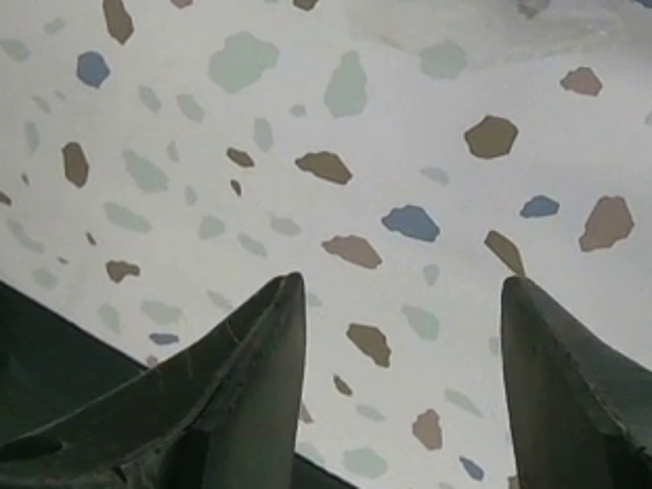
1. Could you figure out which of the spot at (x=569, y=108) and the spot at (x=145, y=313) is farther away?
the spot at (x=145, y=313)
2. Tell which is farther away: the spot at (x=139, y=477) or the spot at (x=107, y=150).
the spot at (x=107, y=150)
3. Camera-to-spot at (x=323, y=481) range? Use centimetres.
34.8 centimeters
